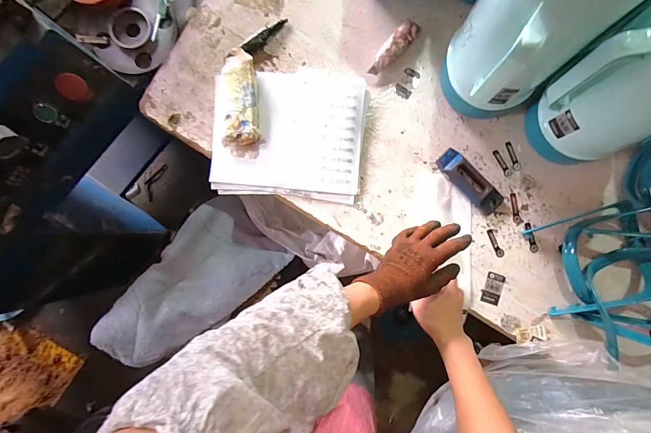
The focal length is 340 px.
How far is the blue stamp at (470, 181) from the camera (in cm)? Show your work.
Endpoints: (441, 154), (496, 209)
Physical span ≈ 13.6 cm
Span in pixels = √((496 - 441)² + (209 - 154)²) = 78 px
Depth = focal length × physical span / span in pixels = 340 × 13.6 / 78 = 59.3 cm
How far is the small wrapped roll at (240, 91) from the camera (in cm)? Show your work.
Endpoints: (239, 48), (241, 147)
Physical span ≈ 16.9 cm
Span in pixels = √((241 - 239)² + (147 - 48)²) = 99 px
Depth = focal length × physical span / span in pixels = 340 × 16.9 / 99 = 58.0 cm
